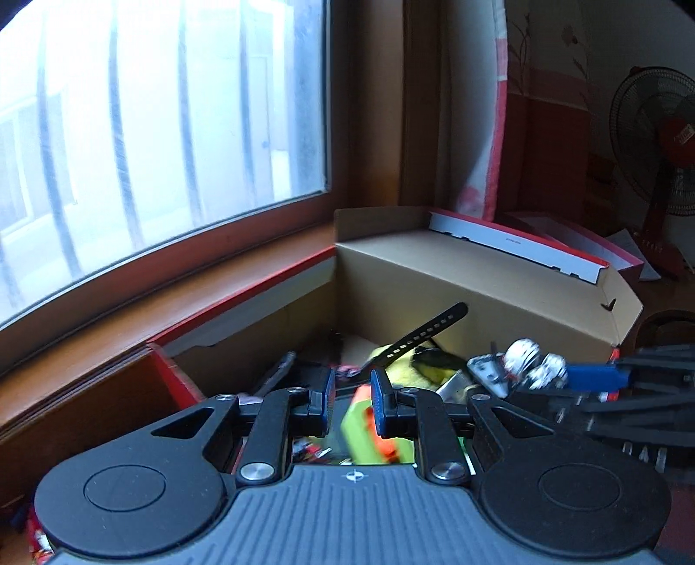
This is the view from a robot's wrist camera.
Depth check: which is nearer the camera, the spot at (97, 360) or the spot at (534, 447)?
spot at (534, 447)

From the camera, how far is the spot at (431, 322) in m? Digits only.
0.309

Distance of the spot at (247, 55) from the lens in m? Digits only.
0.433

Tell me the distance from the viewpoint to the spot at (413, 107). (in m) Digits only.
0.446

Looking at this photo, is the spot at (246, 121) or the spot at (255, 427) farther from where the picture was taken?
spot at (246, 121)

